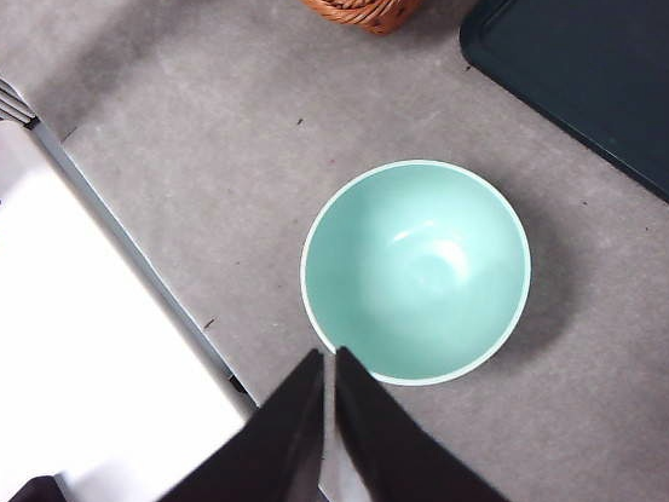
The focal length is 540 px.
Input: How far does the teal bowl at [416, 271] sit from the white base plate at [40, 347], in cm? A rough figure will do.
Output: roughly 29cm
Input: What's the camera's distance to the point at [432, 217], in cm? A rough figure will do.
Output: Roughly 32cm from the viewpoint.
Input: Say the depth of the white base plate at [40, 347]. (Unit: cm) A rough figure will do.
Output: 41cm.
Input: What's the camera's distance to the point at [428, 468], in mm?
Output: 76mm.
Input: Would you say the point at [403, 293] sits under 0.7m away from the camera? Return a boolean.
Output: True
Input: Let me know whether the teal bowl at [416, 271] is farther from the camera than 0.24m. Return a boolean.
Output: True
